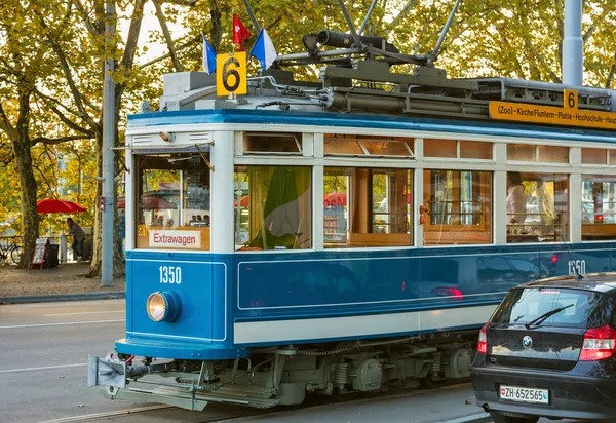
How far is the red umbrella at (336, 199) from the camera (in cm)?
1112.5
